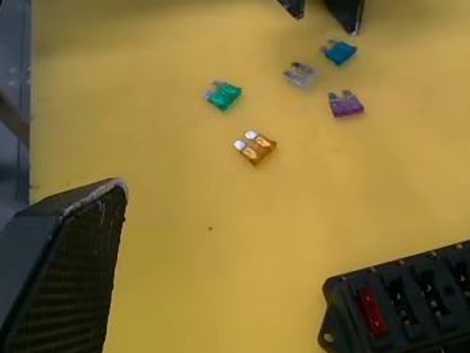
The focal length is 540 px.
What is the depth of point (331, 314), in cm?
24.0
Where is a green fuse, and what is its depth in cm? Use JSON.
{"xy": [222, 95], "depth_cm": 32.1}
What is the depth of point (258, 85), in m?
0.330
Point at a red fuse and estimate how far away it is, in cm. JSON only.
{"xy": [370, 308], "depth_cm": 22.0}
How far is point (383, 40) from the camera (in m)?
0.359
